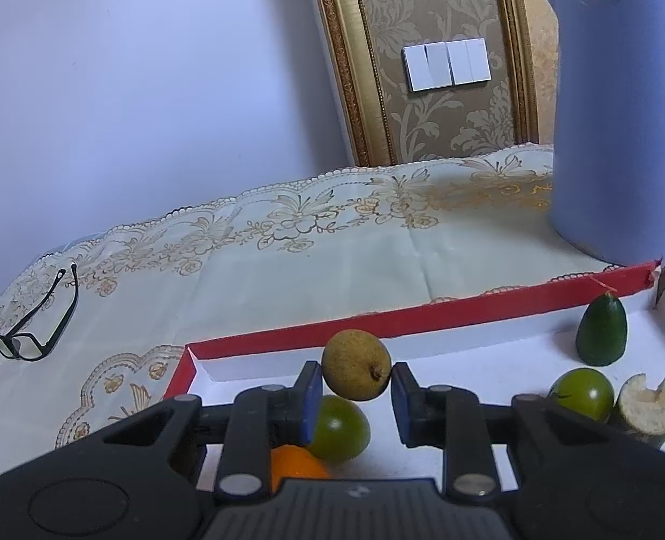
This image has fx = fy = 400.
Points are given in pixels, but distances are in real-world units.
The distance from point (656, 465) to point (174, 454) is 9 cm.
The z-distance from the camera to point (656, 465) is 5 cm.
The real-world distance between point (402, 237) and point (293, 420) is approximately 28 cm.
Between point (111, 245) and point (212, 425), the one lying at greater depth is point (111, 245).
The camera is separated from point (293, 420) by 10 cm.
Point (174, 454) is at a depth of 7 cm.
The camera sees point (402, 237) at a depth of 35 cm.
In this image, the depth of point (357, 459) is roughly 18 cm.
